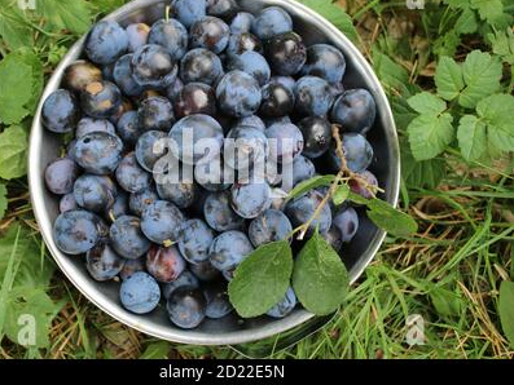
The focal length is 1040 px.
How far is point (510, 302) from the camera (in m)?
0.687
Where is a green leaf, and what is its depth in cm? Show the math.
Position in the image: (320, 277)
Endpoints: (313, 234), (325, 314)
Size in the image = √((325 − 313)² + (314 − 234)²) = 81 px
True size ≈ 4.6 cm
Depth = focal length × true size / size in the image = 1040 × 4.6 / 81 = 59.1 cm
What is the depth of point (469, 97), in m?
0.649
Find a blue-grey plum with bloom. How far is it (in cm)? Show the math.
Position in the image: (140, 292)
Endpoints: (130, 275), (150, 310)
Size in the image = √((150 − 130)² + (310 − 275)²) = 40 px
True size ≈ 2.4 cm
Depth = focal length × true size / size in the image = 1040 × 2.4 / 40 = 62.4 cm
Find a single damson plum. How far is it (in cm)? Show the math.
Position in the image: (196, 138)
Endpoints: (171, 149), (222, 129)
Size in the image = √((222 − 171)² + (149 − 129)²) = 55 px
True size ≈ 3.0 cm
Depth = focal length × true size / size in the image = 1040 × 3.0 / 55 = 56.7 cm
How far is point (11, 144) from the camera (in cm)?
65.5
